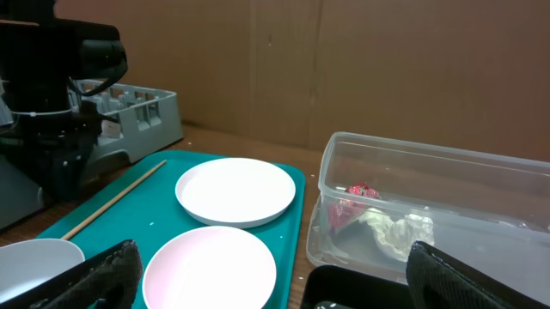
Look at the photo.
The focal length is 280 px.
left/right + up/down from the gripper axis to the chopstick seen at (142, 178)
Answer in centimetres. left 22.5 / down 16.6
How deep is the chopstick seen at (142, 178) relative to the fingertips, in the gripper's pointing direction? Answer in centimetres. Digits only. 34.1
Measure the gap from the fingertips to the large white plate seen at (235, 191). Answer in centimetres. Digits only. 36.3
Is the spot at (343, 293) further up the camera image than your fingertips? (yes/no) No.
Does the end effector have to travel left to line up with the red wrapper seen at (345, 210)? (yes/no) No.
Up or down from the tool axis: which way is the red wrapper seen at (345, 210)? down
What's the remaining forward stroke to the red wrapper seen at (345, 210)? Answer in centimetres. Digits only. 17.8
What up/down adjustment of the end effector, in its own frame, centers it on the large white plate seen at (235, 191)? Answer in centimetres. down 17.3
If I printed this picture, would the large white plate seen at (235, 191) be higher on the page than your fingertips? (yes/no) Yes.
